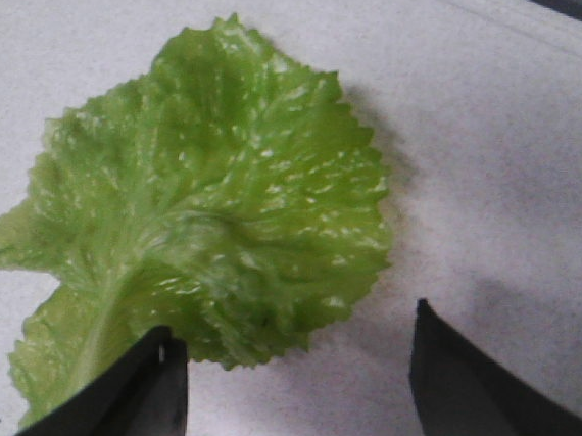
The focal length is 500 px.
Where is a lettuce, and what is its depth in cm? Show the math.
Pixel: (202, 200)
Endpoints: (147, 73), (222, 364)
Size in pixels = sqrt((222 - 147)**2 + (364 - 73)**2) = 301 px
Actual size ~ 9.4 cm
Depth = focal length * actual size / size in pixels = 500 * 9.4 / 301 = 15.6 cm
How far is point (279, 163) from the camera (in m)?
0.141
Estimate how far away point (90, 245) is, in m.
0.151
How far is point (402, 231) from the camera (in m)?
0.159
